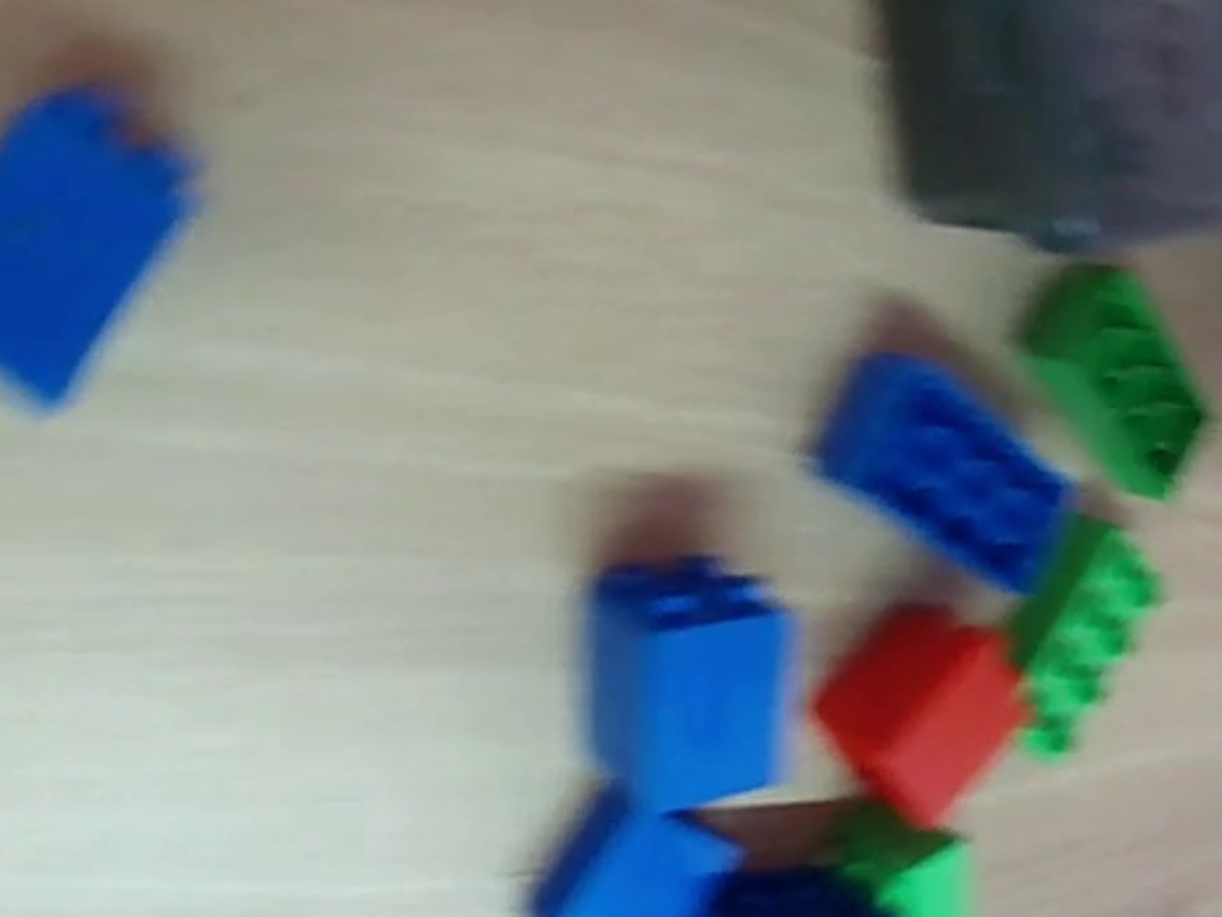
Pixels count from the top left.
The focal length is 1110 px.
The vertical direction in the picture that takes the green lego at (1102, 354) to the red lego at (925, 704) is down.
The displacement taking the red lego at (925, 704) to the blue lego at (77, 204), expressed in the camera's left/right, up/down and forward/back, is 14.2 cm to the left, 8.3 cm up and 10.8 cm back.
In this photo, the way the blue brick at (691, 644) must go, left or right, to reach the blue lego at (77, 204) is left.
